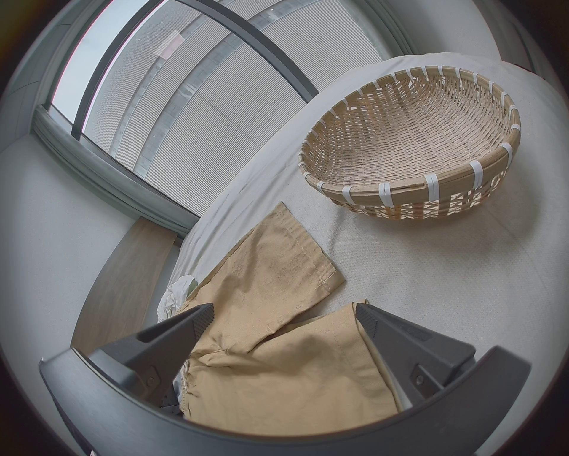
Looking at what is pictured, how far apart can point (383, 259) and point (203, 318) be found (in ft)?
0.52

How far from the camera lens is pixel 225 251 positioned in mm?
433

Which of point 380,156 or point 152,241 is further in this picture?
point 152,241

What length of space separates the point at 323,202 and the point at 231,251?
0.821 ft

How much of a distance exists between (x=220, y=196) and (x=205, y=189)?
1.002 feet

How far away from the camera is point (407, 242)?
12.4 cm

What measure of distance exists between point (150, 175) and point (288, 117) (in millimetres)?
1217

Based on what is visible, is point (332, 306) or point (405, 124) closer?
point (332, 306)

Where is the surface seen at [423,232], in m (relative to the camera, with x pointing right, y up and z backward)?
(0.134, -0.004, -0.116)

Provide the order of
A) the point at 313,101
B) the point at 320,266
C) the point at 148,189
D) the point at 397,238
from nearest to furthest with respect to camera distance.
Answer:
the point at 397,238, the point at 320,266, the point at 313,101, the point at 148,189

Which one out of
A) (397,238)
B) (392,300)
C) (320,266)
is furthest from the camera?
(320,266)

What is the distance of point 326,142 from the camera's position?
0.798 ft

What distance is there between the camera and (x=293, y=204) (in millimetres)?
306

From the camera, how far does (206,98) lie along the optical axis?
81.3cm

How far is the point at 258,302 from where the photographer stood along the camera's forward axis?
229 mm

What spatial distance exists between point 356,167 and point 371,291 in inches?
7.14

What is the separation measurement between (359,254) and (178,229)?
1483mm

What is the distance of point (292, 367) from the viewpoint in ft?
0.41

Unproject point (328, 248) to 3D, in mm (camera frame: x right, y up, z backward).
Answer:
(58, -26, -193)

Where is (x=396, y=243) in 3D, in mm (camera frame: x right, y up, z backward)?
(113, -16, -132)

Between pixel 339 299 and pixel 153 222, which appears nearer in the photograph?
pixel 339 299

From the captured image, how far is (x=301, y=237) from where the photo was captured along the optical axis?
23.8 cm

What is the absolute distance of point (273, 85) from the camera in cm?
86.1
